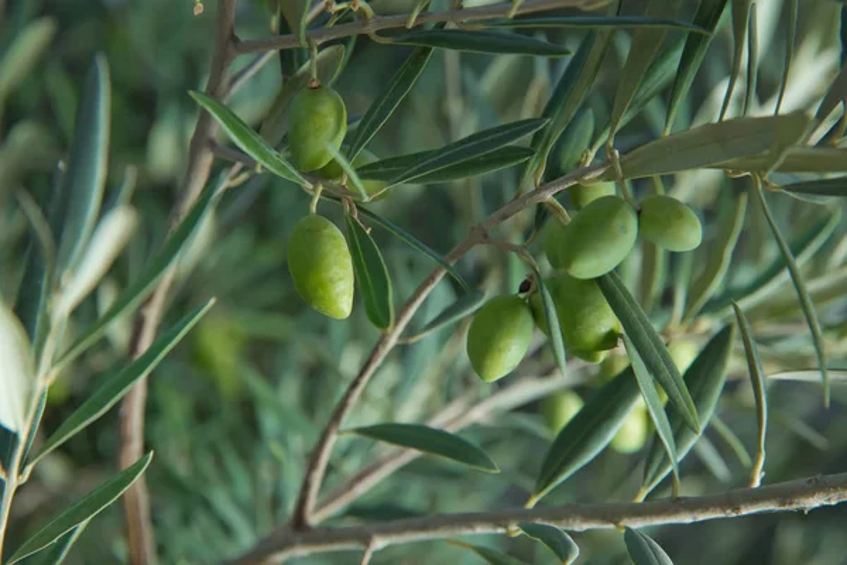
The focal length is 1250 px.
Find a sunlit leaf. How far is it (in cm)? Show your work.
Pixel: (482, 43)
Opposite edges: (393, 36), (569, 50)
Size in pixels = √((569 − 393)² + (50 − 36)²) = 177 px
Real size ≈ 3.9 cm
Depth = focal length × real size ÷ size in pixels = 1250 × 3.9 ÷ 177 = 27.5 cm
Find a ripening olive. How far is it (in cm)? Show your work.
Pixel: (321, 266)
Opposite edges: (307, 216), (338, 318)
Size in pixels = √((338 − 307)² + (318 − 216)²) = 107 px
Real size ≈ 2.3 cm
Depth = focal length × real size ÷ size in pixels = 1250 × 2.3 ÷ 107 = 26.9 cm
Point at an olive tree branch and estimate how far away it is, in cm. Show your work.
Pixel: (397, 331)
Opposite edges: (292, 526), (603, 164)
Size in pixels = √((603 − 292)² + (526 − 164)²) = 477 px
Real size ≈ 12.1 cm
Depth = focal length × real size ÷ size in pixels = 1250 × 12.1 ÷ 477 = 31.7 cm
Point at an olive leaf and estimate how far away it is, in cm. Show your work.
Pixel: (799, 290)
Opposite edges: (760, 182), (827, 406)
Size in pixels = √((827 − 760)² + (406 − 182)²) = 234 px
Real size ≈ 5.0 cm
Depth = focal length × real size ÷ size in pixels = 1250 × 5.0 ÷ 234 = 26.7 cm
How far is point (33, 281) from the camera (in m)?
0.330
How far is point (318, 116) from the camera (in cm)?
27.1
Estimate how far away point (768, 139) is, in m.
0.254
